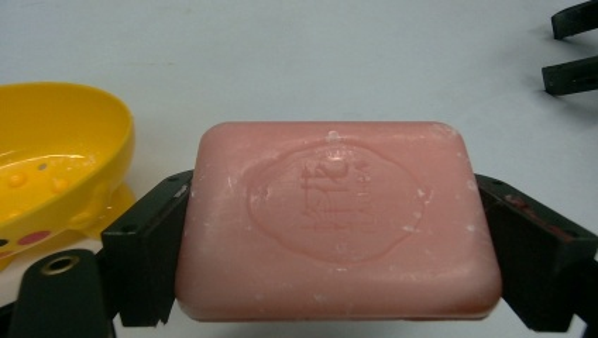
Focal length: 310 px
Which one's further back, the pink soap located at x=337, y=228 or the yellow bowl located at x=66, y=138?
The yellow bowl.
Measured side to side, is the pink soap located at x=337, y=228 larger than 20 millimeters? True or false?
True.
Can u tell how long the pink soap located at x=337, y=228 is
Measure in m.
0.070 meters.
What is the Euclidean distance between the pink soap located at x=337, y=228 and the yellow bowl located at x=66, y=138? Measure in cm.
15.2 centimeters.
